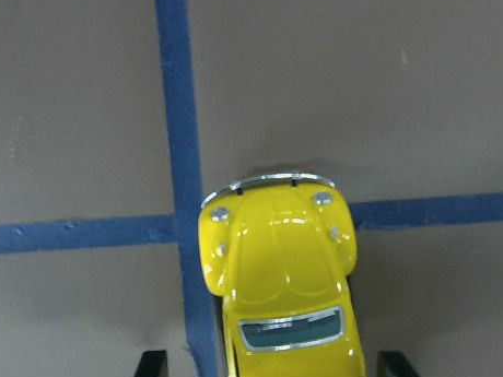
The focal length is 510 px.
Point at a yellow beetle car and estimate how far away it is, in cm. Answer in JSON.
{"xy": [281, 291], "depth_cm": 14.0}
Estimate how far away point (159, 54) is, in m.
0.16
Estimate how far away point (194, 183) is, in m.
0.17
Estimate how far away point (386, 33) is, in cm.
16.3
